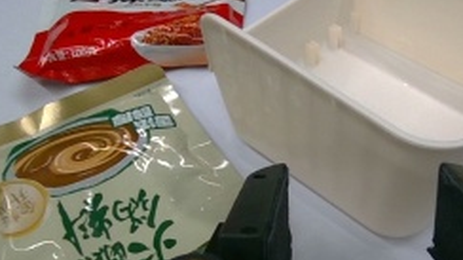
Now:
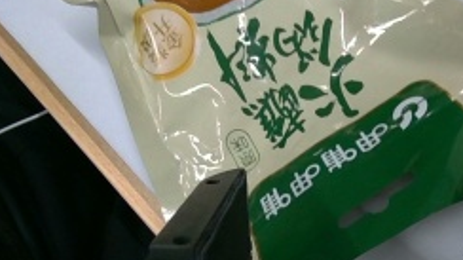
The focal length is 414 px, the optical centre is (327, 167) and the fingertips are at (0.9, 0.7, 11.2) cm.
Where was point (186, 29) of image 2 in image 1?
[40, 199]
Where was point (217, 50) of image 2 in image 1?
[64, 215]
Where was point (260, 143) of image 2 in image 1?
out of view
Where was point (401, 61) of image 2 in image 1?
[206, 225]
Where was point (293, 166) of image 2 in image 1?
out of view
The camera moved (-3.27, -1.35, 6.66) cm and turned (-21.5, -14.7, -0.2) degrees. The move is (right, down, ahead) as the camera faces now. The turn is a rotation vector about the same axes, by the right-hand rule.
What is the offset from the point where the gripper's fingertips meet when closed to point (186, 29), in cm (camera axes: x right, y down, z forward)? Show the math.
Match in image 1: (40, 199)
Lens distortion: small, but there's too little parallax to triangulate reliably
Estimated depth ≈ 15.7 cm
Right of the camera = (x − centre x) × depth / focal length = (186 − 327) × 15.7 / 414 = -5.3 cm
Down from the camera = (y − centre y) × depth / focal length = (29 − 167) × 15.7 / 414 = -5.2 cm
From the fingertips = (right, down, depth) − fingertips = (-5.3, -5.2, 15.7) − (0.9, 0.7, 11.2) = (-6.2, -5.9, 4.5) cm
If I closed now, would that point be between the fingertips? no
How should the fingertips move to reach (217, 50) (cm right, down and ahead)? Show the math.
Match in image 1: (64, 215)
Lens distortion: small, but there's too little parallax to triangulate reliably
Estimated depth ≈ 15.7 cm
Right of the camera = (x − centre x) × depth / focal length = (217 − 327) × 15.7 / 414 = -4.2 cm
Down from the camera = (y − centre y) × depth / focal length = (50 − 167) × 15.7 / 414 = -4.4 cm
From the fingertips = (right, down, depth) − fingertips = (-4.2, -4.4, 15.7) − (0.9, 0.7, 11.2) = (-5.1, -5.1, 4.5) cm
If I closed now, would that point be between the fingertips? no
